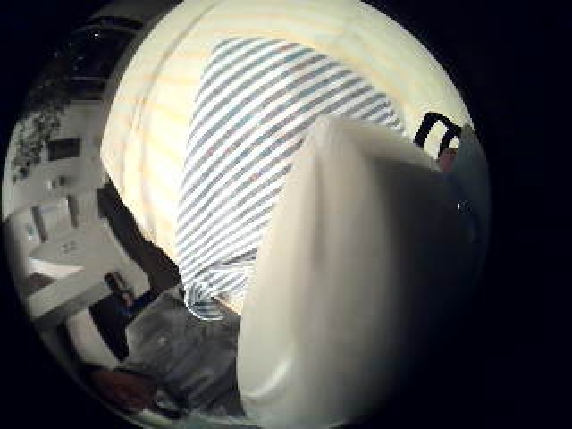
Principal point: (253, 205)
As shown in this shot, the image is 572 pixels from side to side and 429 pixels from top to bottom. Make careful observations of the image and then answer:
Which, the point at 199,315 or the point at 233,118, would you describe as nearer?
the point at 233,118

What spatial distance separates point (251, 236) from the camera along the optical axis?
168 mm

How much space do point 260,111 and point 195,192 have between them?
128 mm

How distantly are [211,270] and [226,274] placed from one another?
24 millimetres

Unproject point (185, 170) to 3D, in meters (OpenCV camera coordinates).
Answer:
(-0.095, -0.048, 0.176)

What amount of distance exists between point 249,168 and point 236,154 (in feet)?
0.07

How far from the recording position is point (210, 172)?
165mm

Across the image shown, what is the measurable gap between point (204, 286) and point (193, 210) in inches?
5.50

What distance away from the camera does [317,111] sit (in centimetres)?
11.6

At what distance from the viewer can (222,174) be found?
160mm

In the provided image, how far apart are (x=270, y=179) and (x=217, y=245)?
0.388 feet

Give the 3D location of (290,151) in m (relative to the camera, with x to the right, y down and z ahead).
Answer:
(0.037, -0.055, 0.133)

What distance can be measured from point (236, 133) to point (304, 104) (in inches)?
3.13

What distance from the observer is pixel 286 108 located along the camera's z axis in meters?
0.12

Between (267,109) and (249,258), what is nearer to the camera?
(267,109)

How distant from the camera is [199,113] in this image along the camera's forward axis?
150 millimetres

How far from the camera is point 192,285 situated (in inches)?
8.52

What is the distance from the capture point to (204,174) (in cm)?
16.8

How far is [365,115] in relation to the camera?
101 millimetres

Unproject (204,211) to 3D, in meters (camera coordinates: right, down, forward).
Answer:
(-0.066, 0.009, 0.180)
